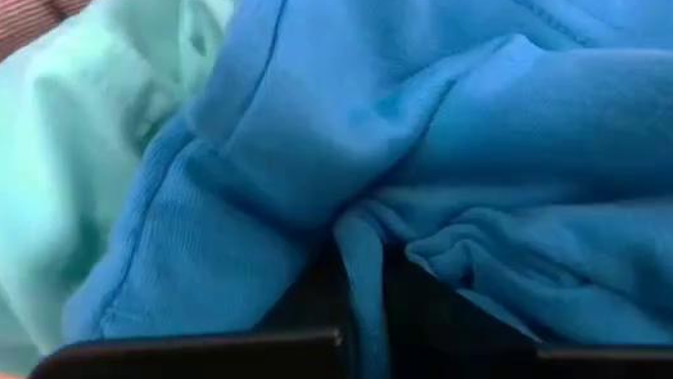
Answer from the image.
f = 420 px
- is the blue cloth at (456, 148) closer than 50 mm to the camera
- No.
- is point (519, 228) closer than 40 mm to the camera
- No.
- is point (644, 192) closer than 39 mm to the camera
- No.
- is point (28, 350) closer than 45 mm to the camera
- No.
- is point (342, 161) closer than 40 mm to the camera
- No.
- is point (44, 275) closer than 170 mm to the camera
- Yes.
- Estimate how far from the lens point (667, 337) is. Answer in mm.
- 90 mm.
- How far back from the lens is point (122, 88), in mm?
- 103 mm.
